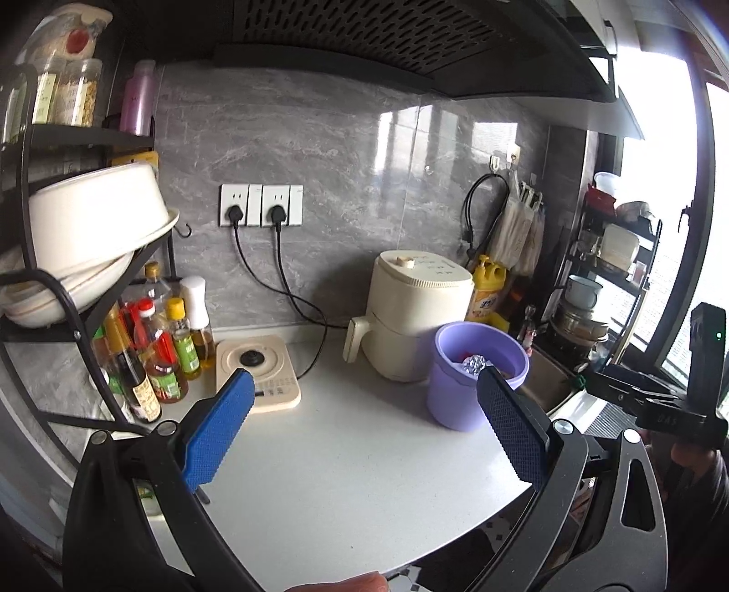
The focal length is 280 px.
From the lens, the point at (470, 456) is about 43.9 centimeters away.
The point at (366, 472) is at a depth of 40.0 centimeters.
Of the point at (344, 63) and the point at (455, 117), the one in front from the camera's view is the point at (344, 63).
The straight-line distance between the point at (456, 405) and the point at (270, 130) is 64.0 centimeters.
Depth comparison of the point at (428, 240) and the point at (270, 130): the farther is the point at (428, 240).
